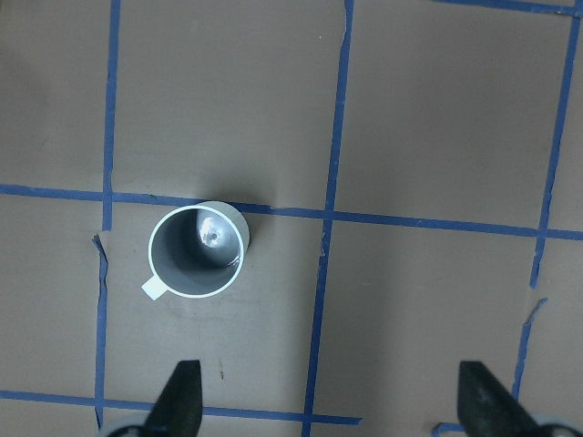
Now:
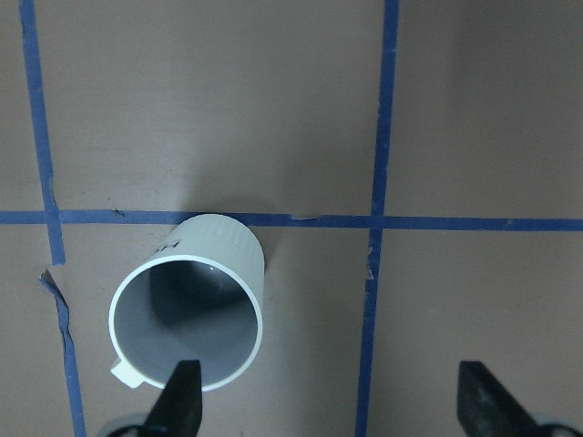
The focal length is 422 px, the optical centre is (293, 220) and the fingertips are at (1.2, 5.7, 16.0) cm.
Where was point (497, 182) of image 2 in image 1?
[411, 192]
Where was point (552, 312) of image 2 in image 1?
[452, 290]
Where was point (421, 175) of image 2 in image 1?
[359, 184]
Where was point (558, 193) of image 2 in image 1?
[453, 203]
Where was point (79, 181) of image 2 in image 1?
[129, 173]
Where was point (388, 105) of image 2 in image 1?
[338, 137]
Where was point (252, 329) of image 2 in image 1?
[235, 280]
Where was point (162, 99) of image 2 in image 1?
[191, 124]
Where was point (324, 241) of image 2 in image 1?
[292, 226]
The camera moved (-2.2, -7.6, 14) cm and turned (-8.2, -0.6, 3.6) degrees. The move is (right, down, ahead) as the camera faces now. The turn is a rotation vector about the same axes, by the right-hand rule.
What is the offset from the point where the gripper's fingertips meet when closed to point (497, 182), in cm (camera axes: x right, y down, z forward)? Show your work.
Same point in image 1: (411, 192)
Lens distortion: small
Without the rotation = (411, 192) rotated by (8.2, 0.6, -3.6) degrees = (414, 122)
Parallax in x = 414 - 497 = -83 px
Pixels from centre = 414 - 293 = 121 px
Depth = (focal length * move right - pixels from centre * move ahead) / parallax = (422 * (-2.2) - 121 * 14) / (-83) = (-928.4 - 1694) / (-83) = -2622.4 / (-83) = 31.6 cm
Right of the camera = (x - centre x) * depth / focal length = (497 - 293) * 31.6 / 422 = 15.3 cm
Down from the camera = (y - centre y) * depth / focal length = (182 - 220) * 31.6 / 422 = -2.8 cm
From the fingertips = (right, down, depth) - fingertips = (15.3, -2.8, 31.6) - (1.2, 5.7, 16.0) = (14.1, -8.5, 15.6) cm
Between the fingers? no
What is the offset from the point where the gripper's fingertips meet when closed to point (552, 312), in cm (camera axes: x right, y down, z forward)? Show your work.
Same point in image 1: (452, 290)
Lens distortion: small
Without the rotation = (452, 290) rotated by (8.2, 0.6, -3.6) degrees = (457, 219)
Parallax in x = 457 - 552 = -95 px
Pixels from centre = 457 - 293 = 164 px
Depth = (focal length * move right - pixels from centre * move ahead) / parallax = (422 * (-2.2) - 164 * 14) / (-95) = (-928.4 - 2296) / (-95) = -3224.4 / (-95) = 33.9 cm
Right of the camera = (x - centre x) * depth / focal length = (552 - 293) * 33.9 / 422 = 20.8 cm
Down from the camera = (y - centre y) * depth / focal length = (312 - 220) * 33.9 / 422 = 7.4 cm
From the fingertips = (right, down, depth) - fingertips = (20.8, 7.4, 33.9) - (1.2, 5.7, 16.0) = (19.6, 1.7, 17.9) cm
Between the fingers? no
